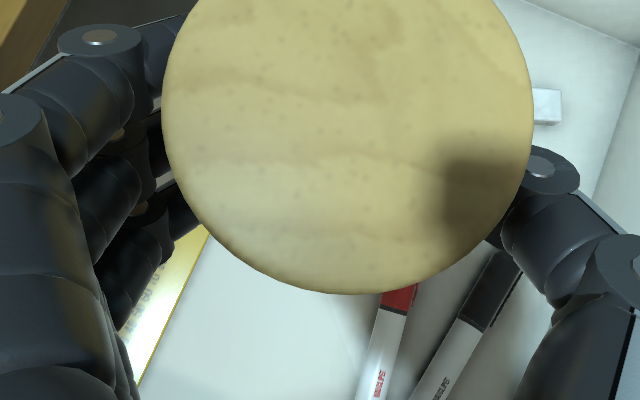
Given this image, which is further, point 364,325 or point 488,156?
point 364,325

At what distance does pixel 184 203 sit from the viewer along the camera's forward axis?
0.437 ft

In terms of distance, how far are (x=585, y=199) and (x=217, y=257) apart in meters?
0.23

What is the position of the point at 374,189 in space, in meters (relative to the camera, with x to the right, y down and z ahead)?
(0.010, -0.002, 0.091)

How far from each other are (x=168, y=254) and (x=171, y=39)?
0.06m

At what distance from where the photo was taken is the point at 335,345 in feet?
0.95

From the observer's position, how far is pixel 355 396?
27.7cm

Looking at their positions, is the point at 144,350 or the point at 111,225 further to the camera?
the point at 144,350

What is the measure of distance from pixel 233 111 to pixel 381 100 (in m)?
0.03

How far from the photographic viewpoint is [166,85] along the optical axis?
0.303 feet

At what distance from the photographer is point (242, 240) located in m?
0.09

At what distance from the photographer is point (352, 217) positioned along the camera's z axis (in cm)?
9.0

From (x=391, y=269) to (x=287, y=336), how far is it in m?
0.21

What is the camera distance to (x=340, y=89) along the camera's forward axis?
0.09 meters

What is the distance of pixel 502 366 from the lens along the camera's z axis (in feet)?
0.95

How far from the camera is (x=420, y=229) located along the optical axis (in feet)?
0.30

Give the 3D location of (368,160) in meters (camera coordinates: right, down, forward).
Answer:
(0.009, -0.008, 0.092)

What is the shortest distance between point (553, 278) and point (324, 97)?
0.06 meters

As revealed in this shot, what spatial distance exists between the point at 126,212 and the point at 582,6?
0.32 metres

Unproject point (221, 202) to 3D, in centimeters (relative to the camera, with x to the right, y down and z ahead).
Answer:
(-1.8, 0.0, 9.0)

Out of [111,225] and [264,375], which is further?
[264,375]
